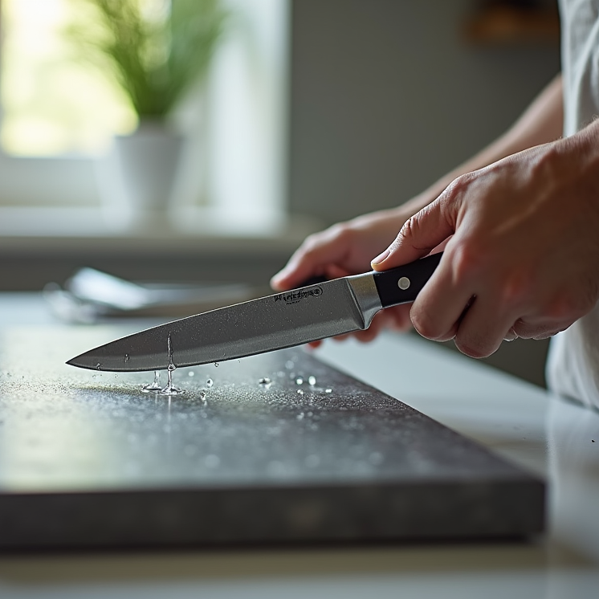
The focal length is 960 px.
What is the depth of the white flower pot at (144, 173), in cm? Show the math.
Edges: (150, 123), (150, 212)
True size ≈ 20.9 cm
Size in pixels = 212 − 123 = 89 px
Depth = focal length × true size ÷ size in pixels = 960 × 20.9 ÷ 89 = 225.4 cm
